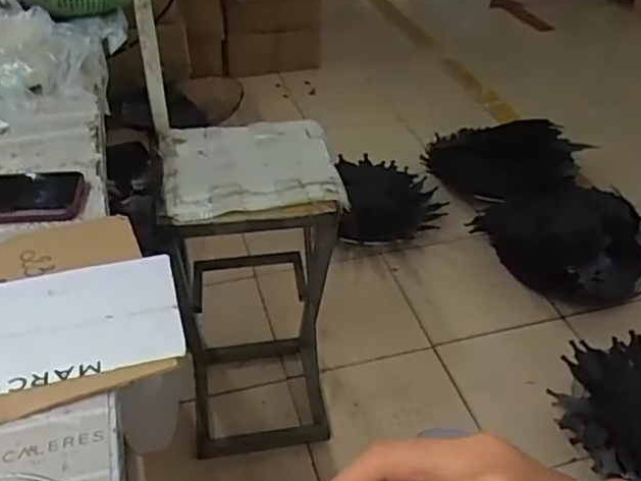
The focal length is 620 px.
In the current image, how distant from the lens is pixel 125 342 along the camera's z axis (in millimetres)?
526

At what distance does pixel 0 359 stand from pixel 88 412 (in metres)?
0.091

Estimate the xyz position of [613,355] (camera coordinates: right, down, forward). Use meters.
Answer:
(0.732, 0.286, 1.543)

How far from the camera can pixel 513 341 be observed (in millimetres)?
1655

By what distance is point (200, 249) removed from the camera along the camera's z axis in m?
1.342

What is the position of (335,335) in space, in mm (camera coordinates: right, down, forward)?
(39, 241, 1567)

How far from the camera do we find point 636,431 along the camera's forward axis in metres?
1.345

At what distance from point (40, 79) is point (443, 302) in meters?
1.255

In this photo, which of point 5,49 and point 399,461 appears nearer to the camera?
point 399,461

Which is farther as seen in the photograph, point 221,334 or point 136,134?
point 136,134

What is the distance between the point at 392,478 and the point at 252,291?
1517 mm

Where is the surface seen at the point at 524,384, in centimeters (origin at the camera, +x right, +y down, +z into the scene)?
(50.8, 35.9, 154.4)

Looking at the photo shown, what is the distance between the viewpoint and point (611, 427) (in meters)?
1.352

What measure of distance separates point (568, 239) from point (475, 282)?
29.4 cm

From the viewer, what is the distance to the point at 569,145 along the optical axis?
7.211 feet

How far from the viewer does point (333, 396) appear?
149.0cm

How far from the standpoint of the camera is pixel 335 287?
1.776 metres

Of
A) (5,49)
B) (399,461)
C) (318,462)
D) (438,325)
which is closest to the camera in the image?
(399,461)

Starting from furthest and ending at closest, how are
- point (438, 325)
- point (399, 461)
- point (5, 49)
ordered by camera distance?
point (438, 325), point (5, 49), point (399, 461)

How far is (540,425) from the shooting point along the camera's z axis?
1376 mm

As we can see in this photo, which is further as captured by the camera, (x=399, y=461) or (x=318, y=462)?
(x=318, y=462)

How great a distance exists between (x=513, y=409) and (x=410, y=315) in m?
0.383

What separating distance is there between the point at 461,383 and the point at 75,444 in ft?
3.982
